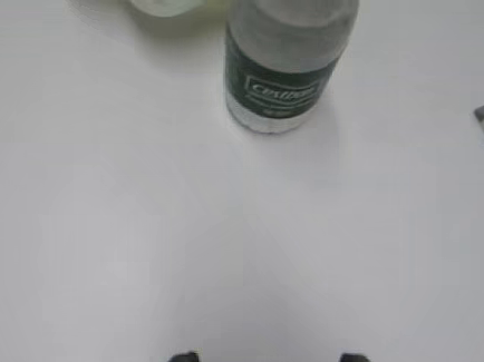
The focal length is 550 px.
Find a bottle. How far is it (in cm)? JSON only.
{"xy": [284, 43], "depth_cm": 26.2}
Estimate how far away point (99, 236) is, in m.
0.327
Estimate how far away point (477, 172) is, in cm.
36.5
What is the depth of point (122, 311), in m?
0.319
